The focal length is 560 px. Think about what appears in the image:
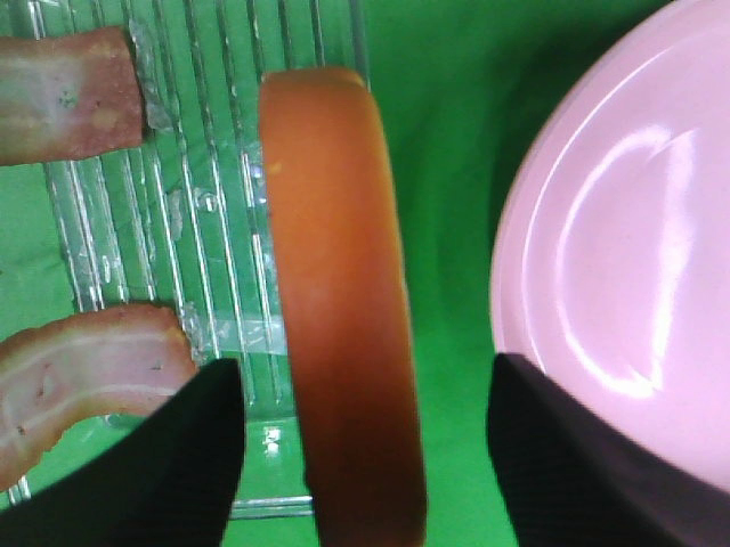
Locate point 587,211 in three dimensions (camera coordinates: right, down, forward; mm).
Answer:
(81, -13, 203)

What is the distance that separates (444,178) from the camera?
0.684ft

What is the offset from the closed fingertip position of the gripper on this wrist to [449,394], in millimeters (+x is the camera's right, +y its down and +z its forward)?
(36, 28, 109)

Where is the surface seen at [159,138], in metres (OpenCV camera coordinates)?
(-0.076, -0.041, 0.210)

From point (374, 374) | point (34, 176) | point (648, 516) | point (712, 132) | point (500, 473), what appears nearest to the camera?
point (648, 516)

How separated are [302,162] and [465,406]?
0.568ft

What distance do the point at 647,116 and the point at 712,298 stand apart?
74 millimetres

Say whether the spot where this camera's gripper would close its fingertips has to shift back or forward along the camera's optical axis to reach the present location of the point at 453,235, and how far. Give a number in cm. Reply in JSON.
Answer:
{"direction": "forward", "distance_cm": 9.3}

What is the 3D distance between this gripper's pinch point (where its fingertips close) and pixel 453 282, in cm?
10.5

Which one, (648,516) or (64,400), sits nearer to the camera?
(648,516)

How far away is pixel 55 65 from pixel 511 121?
0.164 m

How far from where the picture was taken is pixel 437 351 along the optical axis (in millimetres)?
226

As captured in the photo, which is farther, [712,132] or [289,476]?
[289,476]

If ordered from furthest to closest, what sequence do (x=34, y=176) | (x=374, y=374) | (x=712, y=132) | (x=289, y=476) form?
(x=289, y=476) → (x=34, y=176) → (x=712, y=132) → (x=374, y=374)

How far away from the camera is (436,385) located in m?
0.230

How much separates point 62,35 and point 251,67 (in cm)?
6.8

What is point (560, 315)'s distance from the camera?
0.213m

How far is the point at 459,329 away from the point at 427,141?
0.246 ft

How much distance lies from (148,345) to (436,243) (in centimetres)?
12.0

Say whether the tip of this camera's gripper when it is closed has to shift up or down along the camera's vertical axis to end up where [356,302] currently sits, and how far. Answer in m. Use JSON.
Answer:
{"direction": "up", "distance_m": 0.024}

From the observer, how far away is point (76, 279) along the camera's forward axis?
22.4 centimetres

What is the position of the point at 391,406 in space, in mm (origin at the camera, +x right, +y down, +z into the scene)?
(5, 25, 88)

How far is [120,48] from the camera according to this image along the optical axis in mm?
199

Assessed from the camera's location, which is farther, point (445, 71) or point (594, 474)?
point (445, 71)

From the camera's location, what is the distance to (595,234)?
0.206m

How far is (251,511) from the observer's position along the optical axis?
0.811ft

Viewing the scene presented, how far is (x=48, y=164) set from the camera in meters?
0.214
